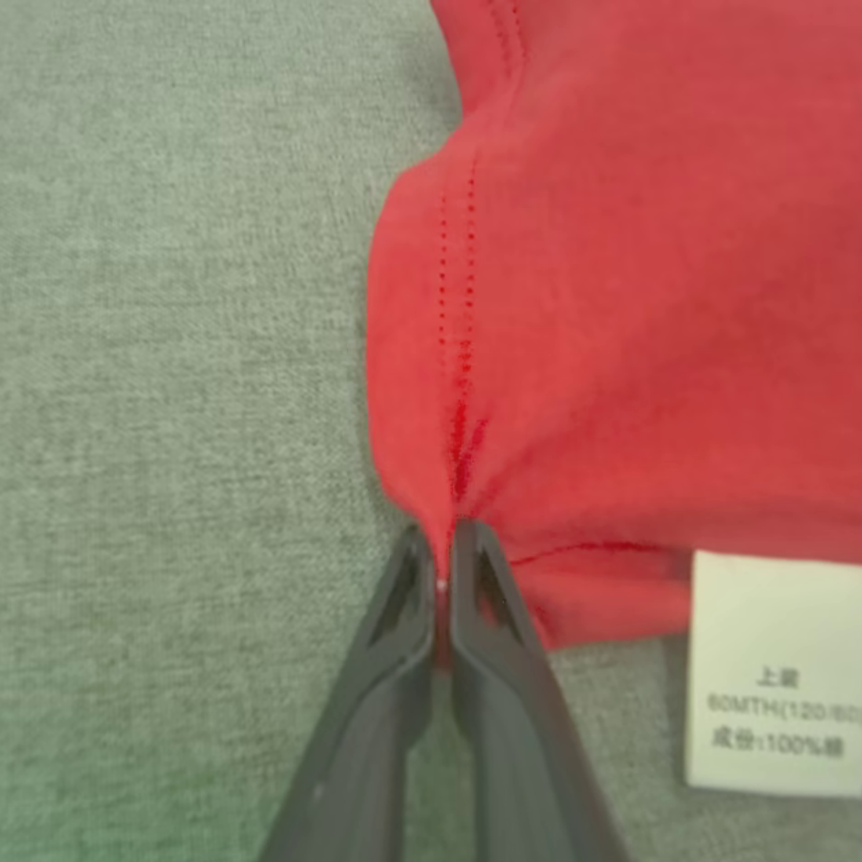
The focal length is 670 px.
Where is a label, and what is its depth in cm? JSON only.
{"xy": [785, 614], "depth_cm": 9.3}
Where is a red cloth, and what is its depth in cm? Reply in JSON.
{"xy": [840, 300], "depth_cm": 10.7}
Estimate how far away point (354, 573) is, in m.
0.101
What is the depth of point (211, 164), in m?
0.133
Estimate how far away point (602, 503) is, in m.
0.101
